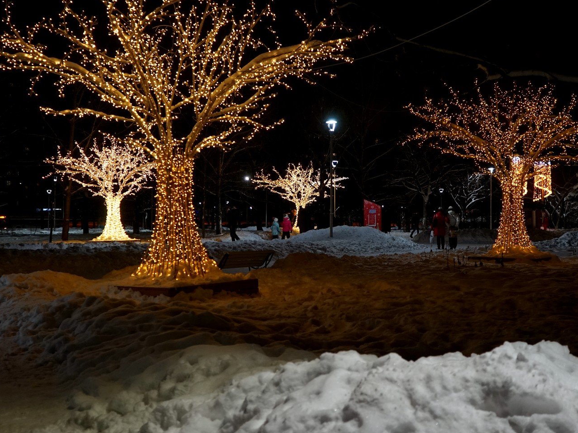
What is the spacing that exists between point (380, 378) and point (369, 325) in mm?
4206

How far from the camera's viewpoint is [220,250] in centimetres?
1989

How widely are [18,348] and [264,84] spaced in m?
6.78

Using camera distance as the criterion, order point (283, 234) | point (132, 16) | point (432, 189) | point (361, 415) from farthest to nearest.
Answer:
1. point (432, 189)
2. point (283, 234)
3. point (132, 16)
4. point (361, 415)

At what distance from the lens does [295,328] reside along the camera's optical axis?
24.2 feet

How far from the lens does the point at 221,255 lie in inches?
706

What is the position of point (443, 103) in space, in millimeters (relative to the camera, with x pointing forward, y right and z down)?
(17909, 5212, -3816)

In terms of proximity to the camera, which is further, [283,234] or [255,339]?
[283,234]

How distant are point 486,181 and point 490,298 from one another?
41694 mm

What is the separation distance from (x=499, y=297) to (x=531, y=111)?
8.34 metres

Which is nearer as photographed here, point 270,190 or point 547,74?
point 547,74

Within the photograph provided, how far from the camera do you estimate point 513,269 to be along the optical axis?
13750 mm

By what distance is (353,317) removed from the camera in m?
7.98

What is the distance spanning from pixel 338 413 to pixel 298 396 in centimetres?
40

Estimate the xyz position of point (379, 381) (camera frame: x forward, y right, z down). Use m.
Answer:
(3.24, 0.54, 0.99)

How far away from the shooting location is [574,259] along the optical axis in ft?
55.9

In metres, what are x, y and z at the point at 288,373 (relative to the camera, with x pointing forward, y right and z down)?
(3.83, 0.00, 1.10)

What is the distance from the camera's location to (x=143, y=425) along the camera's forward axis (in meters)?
4.03

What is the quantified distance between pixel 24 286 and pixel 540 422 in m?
9.28

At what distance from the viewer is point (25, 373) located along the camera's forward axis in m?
5.79

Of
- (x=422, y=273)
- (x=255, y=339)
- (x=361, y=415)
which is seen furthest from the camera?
(x=422, y=273)

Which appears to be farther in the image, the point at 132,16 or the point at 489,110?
the point at 489,110

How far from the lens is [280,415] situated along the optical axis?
3.18m
